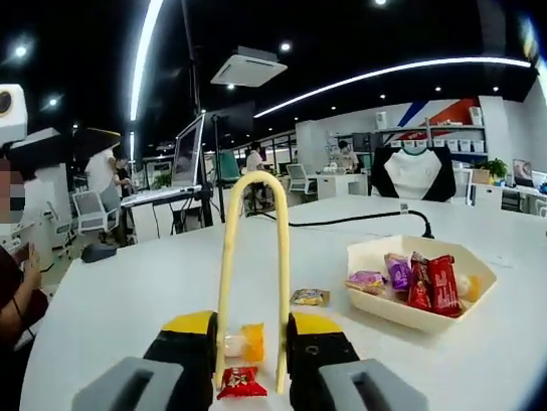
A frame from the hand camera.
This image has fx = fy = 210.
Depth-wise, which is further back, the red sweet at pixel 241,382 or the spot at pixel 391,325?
the spot at pixel 391,325
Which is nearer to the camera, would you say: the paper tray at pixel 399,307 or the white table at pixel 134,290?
the paper tray
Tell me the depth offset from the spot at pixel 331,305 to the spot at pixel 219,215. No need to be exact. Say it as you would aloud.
one hundred eighty-one centimetres
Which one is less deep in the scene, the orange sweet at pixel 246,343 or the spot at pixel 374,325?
the orange sweet at pixel 246,343
